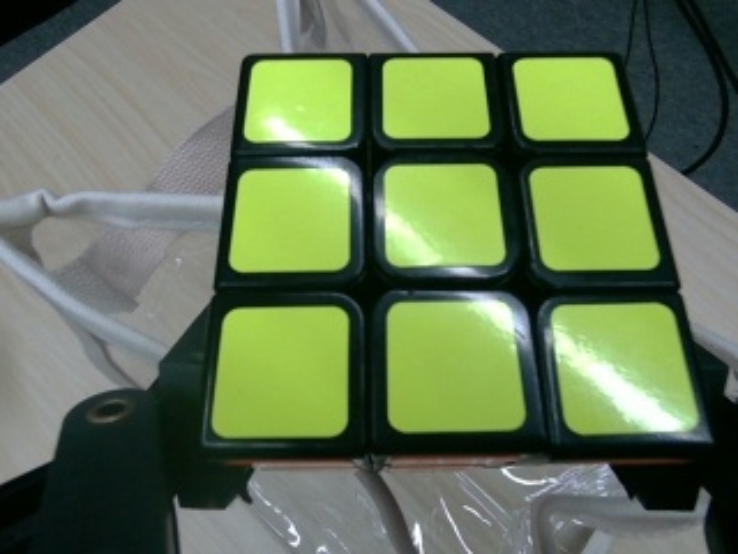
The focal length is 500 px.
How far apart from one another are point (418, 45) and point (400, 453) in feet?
1.277

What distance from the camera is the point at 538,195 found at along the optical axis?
0.252 feet

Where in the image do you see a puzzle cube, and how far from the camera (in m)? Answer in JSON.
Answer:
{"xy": [453, 245], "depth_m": 0.074}

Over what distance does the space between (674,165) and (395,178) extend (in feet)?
3.861

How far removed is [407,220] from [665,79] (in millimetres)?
1303

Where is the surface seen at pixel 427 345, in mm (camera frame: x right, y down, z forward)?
(8, 9, 68)

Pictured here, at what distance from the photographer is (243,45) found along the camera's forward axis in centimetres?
39.9

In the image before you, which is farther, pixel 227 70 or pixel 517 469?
pixel 227 70

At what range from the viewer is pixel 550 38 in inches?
45.58

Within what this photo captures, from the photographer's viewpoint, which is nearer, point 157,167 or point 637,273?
point 637,273

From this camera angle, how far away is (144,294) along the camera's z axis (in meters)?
0.332

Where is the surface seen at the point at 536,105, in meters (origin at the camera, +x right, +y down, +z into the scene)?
(0.028, -0.029, 0.083)

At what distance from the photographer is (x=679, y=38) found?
3.757ft

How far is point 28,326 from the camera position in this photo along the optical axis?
329mm

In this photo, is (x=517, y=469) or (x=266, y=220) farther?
(x=517, y=469)

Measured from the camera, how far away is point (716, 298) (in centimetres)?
31.6

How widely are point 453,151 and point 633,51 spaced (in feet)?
4.300

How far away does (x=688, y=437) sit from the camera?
0.063 metres
